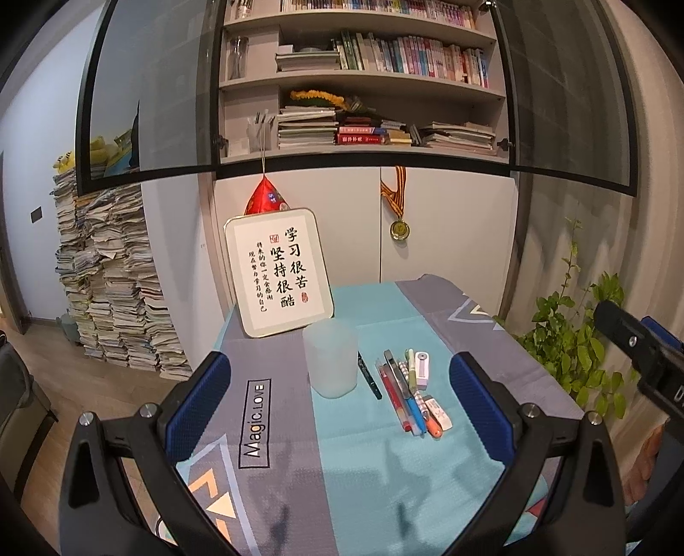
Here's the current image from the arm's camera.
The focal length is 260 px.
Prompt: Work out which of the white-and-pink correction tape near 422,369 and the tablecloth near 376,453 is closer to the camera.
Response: For the white-and-pink correction tape near 422,369 versus the tablecloth near 376,453, closer to the camera is the tablecloth.

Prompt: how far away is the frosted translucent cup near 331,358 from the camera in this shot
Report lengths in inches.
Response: The z-distance from the camera to the frosted translucent cup near 331,358 is 12.7 inches.

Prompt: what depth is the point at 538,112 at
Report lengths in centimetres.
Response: In camera coordinates, the point at 538,112 has a depth of 59.0 centimetres.

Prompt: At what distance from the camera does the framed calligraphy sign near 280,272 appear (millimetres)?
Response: The framed calligraphy sign near 280,272 has a depth from the camera of 514 millimetres.

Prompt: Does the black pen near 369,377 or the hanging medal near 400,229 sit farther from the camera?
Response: Comparing how far the black pen near 369,377 and the hanging medal near 400,229 are from the camera, the farther is the hanging medal.

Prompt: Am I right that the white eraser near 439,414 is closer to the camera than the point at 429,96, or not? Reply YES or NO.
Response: YES.

